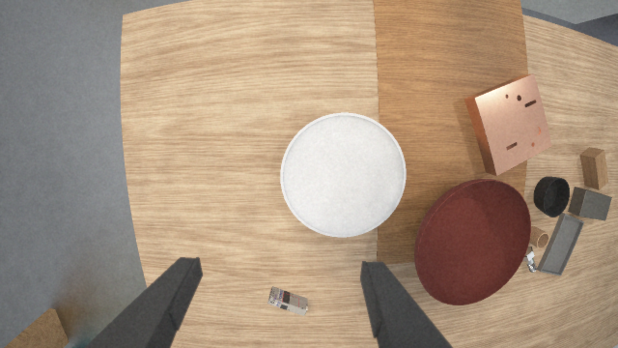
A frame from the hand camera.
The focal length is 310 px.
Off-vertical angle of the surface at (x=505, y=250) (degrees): 35 degrees
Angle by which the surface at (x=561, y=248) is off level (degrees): 0 degrees
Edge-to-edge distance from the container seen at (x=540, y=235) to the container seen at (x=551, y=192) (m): 0.027 metres
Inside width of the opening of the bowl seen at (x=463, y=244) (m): 0.189 metres
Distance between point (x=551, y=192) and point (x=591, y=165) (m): 0.102 metres
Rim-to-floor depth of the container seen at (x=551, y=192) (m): 0.030 metres
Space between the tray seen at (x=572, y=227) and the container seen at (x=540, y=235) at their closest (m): 0.044 metres
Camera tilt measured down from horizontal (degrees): 79 degrees
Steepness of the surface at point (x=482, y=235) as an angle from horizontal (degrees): 1 degree
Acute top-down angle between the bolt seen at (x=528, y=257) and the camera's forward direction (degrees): 39 degrees
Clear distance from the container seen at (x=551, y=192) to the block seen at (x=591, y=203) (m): 0.047 metres
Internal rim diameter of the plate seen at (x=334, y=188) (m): 0.164 metres
